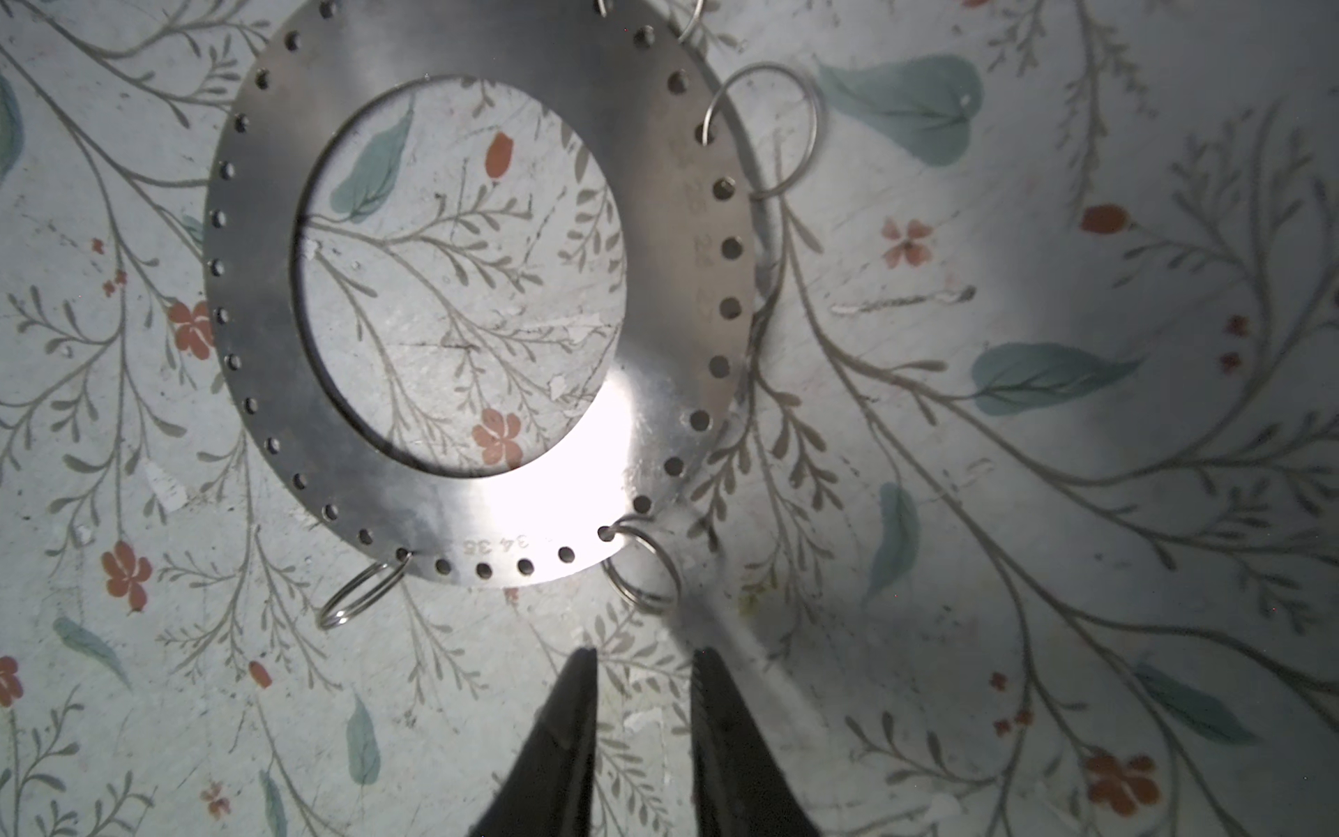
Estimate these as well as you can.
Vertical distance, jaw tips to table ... 2.3 cm
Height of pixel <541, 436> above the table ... 0.0 cm
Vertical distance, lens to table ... 11.0 cm
